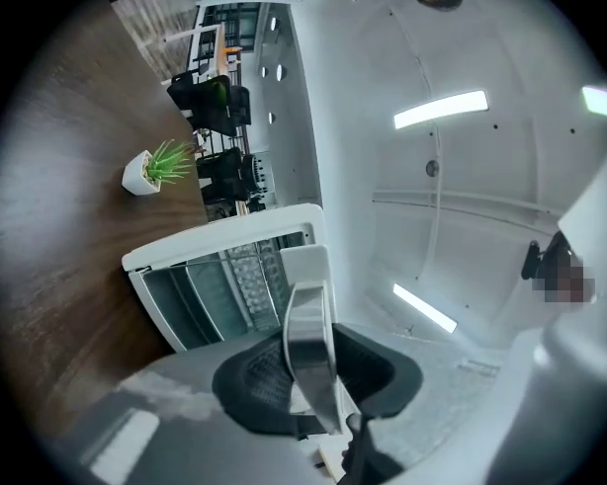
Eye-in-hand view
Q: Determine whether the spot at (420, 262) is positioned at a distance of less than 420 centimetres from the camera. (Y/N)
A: Y.
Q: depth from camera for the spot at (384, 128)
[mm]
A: 2202 millimetres from the camera.
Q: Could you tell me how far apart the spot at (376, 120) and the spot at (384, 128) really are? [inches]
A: The distance is about 11 inches.
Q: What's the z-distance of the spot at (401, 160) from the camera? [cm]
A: Roughly 212 centimetres.
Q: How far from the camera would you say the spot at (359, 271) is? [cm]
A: It's roughly 339 centimetres from the lens.
